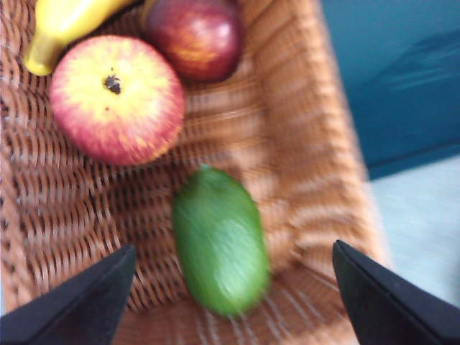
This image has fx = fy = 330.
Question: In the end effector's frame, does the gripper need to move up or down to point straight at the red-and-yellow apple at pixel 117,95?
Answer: Up.

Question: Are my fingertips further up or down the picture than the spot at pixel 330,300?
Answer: Up.

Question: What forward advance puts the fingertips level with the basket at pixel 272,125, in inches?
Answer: Approx. 5.2 in.

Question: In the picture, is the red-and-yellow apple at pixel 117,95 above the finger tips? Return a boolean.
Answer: True.

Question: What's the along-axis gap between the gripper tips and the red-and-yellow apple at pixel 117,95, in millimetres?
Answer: Approx. 64 mm.

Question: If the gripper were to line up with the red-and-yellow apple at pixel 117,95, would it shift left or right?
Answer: Left.

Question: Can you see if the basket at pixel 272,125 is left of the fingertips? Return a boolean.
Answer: False

